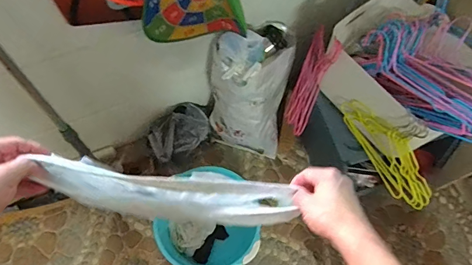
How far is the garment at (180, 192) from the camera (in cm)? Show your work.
Opposite edges: (32, 178), (299, 210)
Actual size ≈ 34.4 cm
Size in pixels = √((299 − 32)² + (210 − 178)²) = 269 px
Focal length ≈ 380 px
Depth = focal length × actual size / size in pixels = 380 × 34.4 / 269 = 48.6 cm
